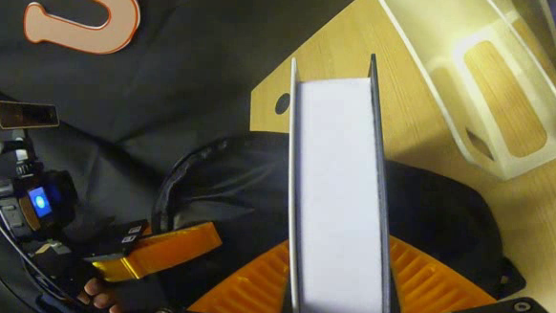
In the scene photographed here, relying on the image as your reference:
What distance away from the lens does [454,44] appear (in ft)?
1.115

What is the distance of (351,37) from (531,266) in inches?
21.51

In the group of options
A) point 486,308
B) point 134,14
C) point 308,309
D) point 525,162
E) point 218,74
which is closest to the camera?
point 486,308

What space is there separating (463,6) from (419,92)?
156 mm

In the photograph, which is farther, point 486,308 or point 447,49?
point 447,49

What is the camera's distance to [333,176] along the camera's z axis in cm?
12.1

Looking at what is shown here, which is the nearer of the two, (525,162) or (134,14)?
(525,162)

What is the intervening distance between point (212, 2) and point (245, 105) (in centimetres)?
44.9

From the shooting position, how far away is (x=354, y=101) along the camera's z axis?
12.7 cm

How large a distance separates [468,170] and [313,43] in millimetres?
496

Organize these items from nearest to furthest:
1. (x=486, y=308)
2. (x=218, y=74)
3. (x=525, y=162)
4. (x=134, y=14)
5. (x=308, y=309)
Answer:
(x=486, y=308) → (x=308, y=309) → (x=525, y=162) → (x=134, y=14) → (x=218, y=74)

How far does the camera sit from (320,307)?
10.5cm

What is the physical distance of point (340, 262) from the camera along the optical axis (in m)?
0.110

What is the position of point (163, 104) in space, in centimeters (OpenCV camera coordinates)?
(-35.5, -16.6, 88.4)

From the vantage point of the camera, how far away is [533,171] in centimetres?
24.3

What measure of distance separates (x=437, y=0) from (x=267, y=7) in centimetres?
38.8

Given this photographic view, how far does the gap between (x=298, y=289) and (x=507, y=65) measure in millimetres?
370

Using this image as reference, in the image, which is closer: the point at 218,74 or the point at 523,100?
the point at 523,100

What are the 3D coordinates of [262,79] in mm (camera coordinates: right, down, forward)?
(-48, -239, 832)

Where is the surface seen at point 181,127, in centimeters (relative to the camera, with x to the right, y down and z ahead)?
(-33.2, -10.2, 101.4)

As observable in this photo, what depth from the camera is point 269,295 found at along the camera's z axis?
4.17 inches

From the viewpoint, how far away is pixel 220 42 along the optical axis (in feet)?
2.175

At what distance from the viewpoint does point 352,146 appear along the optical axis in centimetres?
12.2
